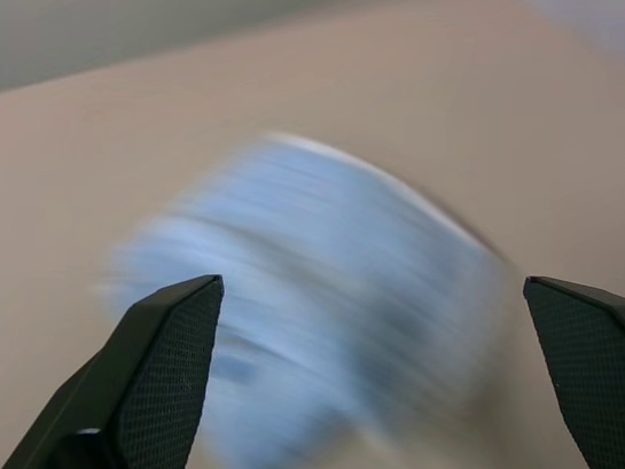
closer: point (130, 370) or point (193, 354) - point (130, 370)
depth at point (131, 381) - 6.1 cm
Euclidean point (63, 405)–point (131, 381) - 1.0 cm
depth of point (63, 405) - 6.0 cm
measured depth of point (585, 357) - 7.9 cm
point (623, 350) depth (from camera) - 6.8 cm
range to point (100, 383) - 6.1 cm
